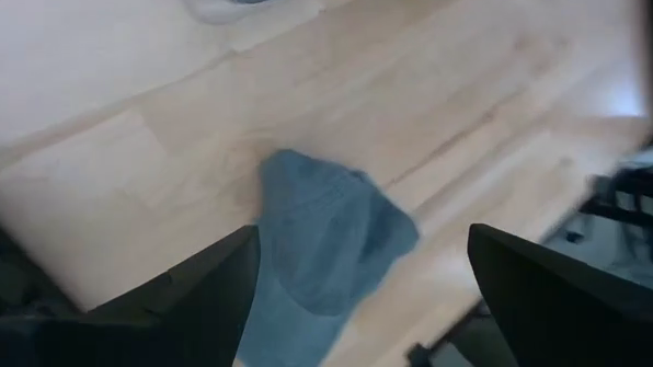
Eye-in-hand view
### Where along the depth axis is the grey hat, counting from the camera? Roughly is fine.
around 0.30 meters

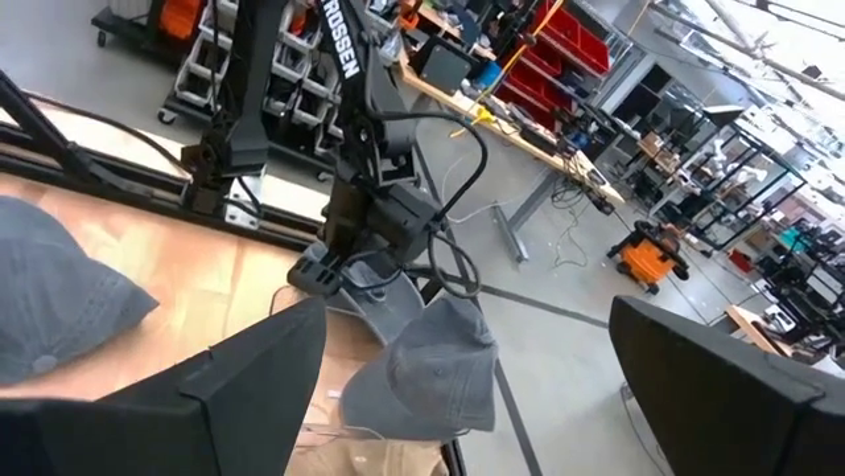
### Where along the depth axis is the cloth near [345, 456], counting from the camera? Roughly is fine.
around 0.37 meters

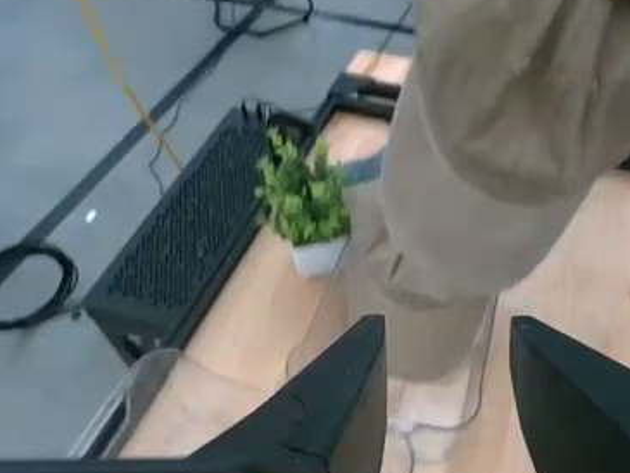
### Where along the depth axis is the tan hat near [554, 64], counting from the camera? Roughly is fine.
around 0.29 meters

